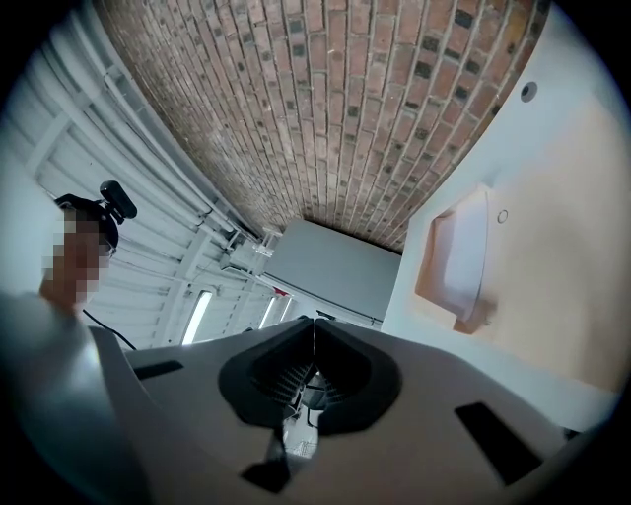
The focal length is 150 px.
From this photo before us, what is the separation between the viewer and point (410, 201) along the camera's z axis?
634 mm

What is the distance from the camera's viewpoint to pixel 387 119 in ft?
1.19

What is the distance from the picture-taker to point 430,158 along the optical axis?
0.41 metres

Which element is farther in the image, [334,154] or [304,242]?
[304,242]

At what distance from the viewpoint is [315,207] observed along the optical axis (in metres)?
1.05

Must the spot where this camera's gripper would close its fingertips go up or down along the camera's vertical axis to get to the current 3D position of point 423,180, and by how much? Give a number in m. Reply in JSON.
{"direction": "up", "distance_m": 0.335}

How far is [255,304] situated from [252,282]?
95.0 cm

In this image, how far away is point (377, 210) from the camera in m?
0.81

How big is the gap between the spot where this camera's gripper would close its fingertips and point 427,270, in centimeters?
43.6

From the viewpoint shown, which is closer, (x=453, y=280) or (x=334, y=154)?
(x=453, y=280)

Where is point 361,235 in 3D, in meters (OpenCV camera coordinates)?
(0.355, -0.113, 1.152)

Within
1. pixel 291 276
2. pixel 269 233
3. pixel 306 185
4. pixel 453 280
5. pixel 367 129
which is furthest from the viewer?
pixel 269 233

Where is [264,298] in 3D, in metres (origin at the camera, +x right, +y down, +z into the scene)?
(-1.634, 1.541, 4.435)

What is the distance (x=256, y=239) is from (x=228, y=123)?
84.27 inches

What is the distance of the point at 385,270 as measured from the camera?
1.00 meters

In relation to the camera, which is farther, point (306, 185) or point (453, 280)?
point (306, 185)

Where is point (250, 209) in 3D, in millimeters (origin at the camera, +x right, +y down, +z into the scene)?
(-754, -458, 1603)

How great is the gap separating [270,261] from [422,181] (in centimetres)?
100.2

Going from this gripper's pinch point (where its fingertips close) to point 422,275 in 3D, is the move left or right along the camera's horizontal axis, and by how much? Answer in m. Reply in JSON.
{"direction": "right", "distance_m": 0.308}

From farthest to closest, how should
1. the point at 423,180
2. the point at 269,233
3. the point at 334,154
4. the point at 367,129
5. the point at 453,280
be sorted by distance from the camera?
1. the point at 269,233
2. the point at 334,154
3. the point at 423,180
4. the point at 367,129
5. the point at 453,280

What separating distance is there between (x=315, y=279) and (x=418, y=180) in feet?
2.63

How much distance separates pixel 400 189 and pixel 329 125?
409 mm

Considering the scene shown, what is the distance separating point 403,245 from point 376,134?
814mm

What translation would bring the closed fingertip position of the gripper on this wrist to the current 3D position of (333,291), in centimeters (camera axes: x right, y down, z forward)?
(12.0, 22.5, 85.5)

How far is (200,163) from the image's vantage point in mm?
1026

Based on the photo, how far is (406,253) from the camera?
644mm

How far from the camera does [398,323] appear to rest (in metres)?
0.47
